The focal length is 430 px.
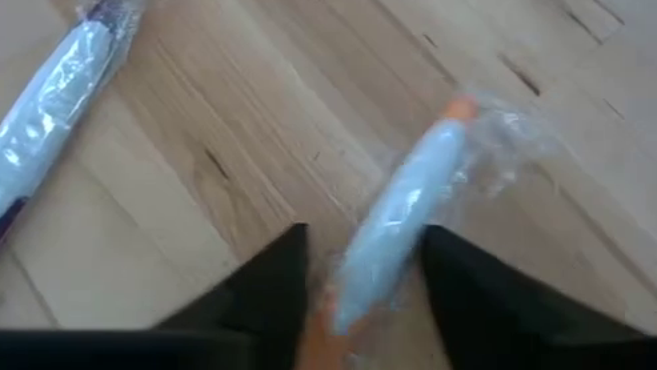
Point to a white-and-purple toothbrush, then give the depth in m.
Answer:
(20,161), 0.084 m

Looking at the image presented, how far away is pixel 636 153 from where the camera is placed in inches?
3.85

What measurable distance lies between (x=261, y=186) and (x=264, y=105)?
1.8 centimetres

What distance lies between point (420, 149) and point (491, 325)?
37 millimetres

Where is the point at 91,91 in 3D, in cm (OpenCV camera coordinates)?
(-5.0, -2.0, 8.9)

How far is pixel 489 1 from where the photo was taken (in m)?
0.10

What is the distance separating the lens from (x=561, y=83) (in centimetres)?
10.0

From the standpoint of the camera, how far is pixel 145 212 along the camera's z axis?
85 millimetres

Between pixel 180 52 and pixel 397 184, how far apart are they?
54 millimetres

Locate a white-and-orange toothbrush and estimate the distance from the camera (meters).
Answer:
(400, 228), 0.088 meters

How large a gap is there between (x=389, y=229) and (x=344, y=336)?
22 millimetres

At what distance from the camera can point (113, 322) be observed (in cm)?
8.3

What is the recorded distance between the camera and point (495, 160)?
96 millimetres

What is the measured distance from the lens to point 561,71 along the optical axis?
100 millimetres

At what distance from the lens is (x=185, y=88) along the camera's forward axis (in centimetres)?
9.1

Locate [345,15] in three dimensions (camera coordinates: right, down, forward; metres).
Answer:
(0.004, -0.039, 0.098)
